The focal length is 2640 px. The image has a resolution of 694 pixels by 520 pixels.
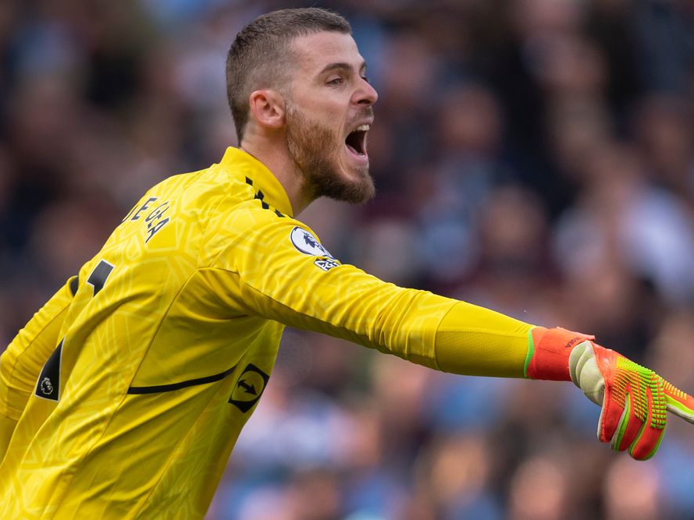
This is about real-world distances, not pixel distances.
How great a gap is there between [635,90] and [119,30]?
15.8 feet

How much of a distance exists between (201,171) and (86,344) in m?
0.68

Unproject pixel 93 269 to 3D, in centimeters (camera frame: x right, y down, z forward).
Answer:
(-78, 3, 810)

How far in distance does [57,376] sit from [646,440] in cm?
239

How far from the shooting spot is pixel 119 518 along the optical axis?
785 centimetres

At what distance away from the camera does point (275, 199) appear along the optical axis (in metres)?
8.27

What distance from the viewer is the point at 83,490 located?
25.5 ft

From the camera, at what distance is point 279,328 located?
8.72 m

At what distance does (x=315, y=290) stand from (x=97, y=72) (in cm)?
1540

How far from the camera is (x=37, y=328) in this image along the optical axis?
8.79m

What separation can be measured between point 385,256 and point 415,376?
1.87 m

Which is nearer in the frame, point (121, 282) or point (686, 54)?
point (121, 282)

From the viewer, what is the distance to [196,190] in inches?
303

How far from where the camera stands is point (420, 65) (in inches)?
805

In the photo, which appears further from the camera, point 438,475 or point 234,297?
point 438,475

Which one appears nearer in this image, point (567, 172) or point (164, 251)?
point (164, 251)

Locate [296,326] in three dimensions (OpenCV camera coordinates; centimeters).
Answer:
(-14, 18, 711)

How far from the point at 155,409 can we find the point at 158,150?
1280 cm

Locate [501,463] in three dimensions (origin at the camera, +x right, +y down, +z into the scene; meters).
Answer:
(0.88, 1.16, 15.03)

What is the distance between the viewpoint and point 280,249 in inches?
279

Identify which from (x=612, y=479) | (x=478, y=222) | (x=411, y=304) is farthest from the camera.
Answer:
(x=478, y=222)

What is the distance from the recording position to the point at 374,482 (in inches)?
615

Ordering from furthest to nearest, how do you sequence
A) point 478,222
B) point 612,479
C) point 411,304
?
point 478,222 > point 612,479 > point 411,304
